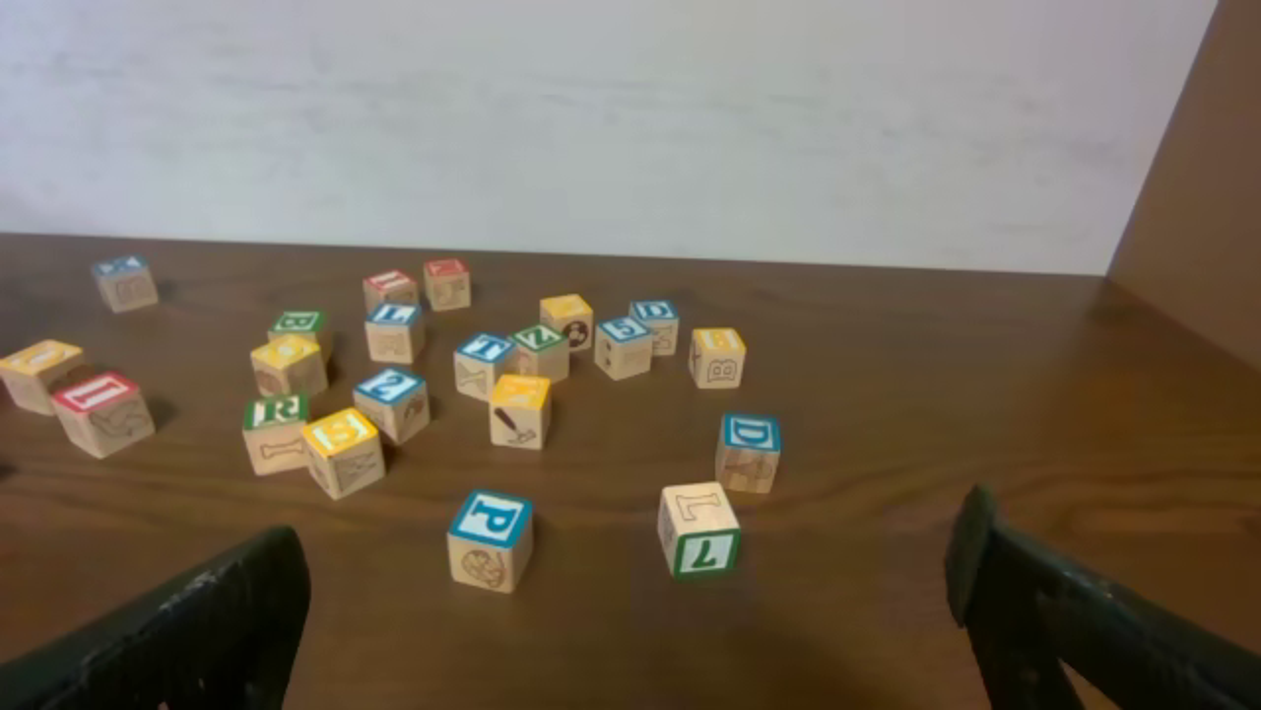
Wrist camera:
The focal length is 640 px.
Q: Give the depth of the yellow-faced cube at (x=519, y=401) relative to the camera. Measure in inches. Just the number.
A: 14.1
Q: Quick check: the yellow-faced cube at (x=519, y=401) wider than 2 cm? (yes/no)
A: yes
